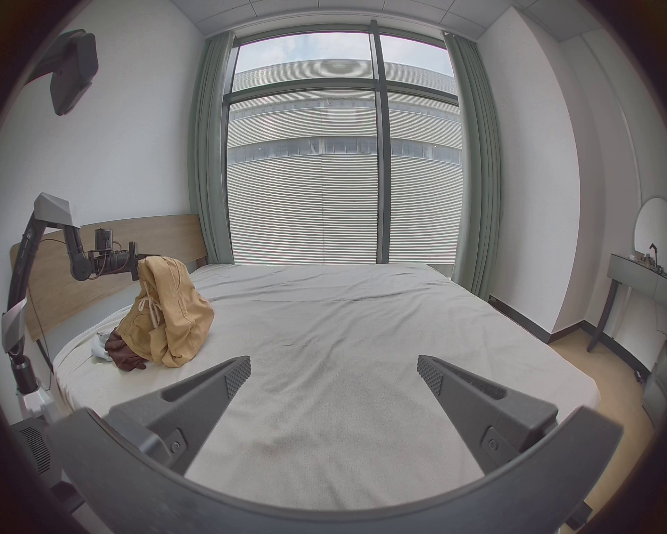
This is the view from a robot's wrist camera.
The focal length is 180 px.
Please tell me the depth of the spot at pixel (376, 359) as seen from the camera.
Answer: about 45.8cm
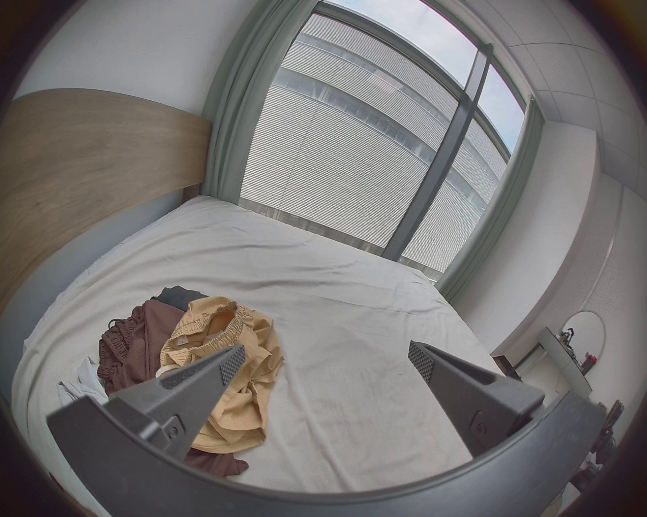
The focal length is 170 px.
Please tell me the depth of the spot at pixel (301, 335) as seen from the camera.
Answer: about 47.0cm
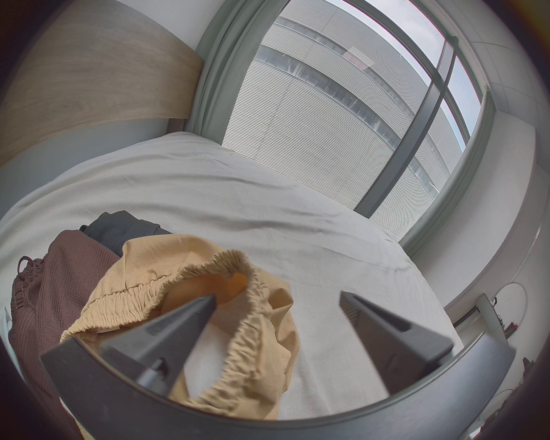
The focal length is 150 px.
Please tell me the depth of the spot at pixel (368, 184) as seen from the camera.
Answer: about 122.6cm
